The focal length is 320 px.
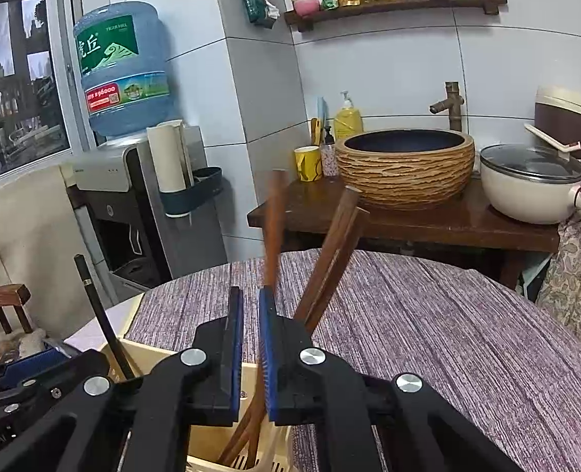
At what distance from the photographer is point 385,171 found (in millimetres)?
642

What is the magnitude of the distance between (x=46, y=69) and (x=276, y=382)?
3.809 ft

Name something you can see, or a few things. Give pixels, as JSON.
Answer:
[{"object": "brown chopstick", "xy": [272, 233]}]

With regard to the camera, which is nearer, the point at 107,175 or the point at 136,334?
the point at 136,334

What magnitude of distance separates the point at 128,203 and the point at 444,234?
738 millimetres

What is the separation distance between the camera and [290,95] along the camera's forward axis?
982mm

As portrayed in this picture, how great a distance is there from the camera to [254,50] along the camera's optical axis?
0.790m

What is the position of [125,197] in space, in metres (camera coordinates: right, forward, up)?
(-0.408, 0.702, 0.094)

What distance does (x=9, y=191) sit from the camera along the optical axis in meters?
0.614

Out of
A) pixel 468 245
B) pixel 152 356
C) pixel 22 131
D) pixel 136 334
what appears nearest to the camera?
pixel 152 356

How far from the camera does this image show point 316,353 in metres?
0.083

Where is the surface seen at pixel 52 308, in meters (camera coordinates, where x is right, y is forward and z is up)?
(-0.733, 0.761, -0.247)

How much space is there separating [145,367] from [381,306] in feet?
1.063

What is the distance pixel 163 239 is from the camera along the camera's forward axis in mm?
780

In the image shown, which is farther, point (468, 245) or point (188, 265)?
point (188, 265)

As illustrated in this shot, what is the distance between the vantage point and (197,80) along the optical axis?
0.777m

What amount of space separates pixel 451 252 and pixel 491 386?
42.0 centimetres

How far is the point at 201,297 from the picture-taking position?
1.626ft
